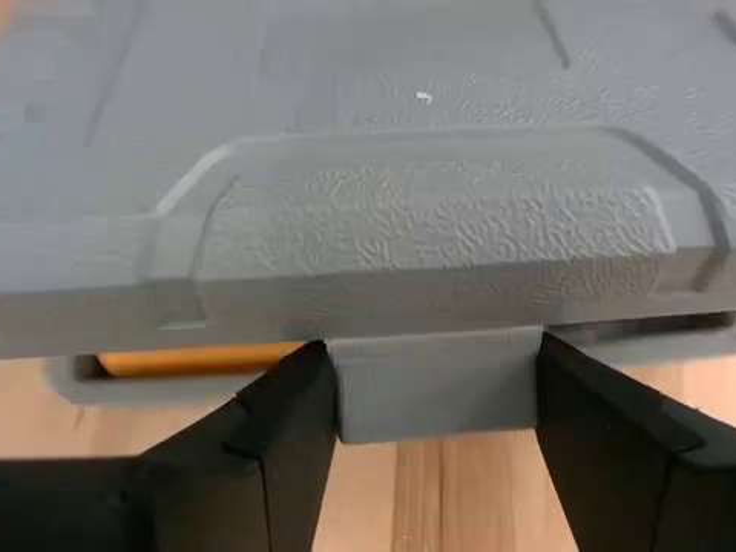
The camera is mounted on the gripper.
the depth at the spot at pixel x=353, y=321? A rough figure will do.
=> Approx. 9 centimetres.
Depth to the spot at pixel x=371, y=215, please. A rough figure will do.
=> Approx. 8 centimetres.
Need depth of the spot at pixel x=514, y=348 from the camera. A rough figure will do.
=> Approx. 9 centimetres.
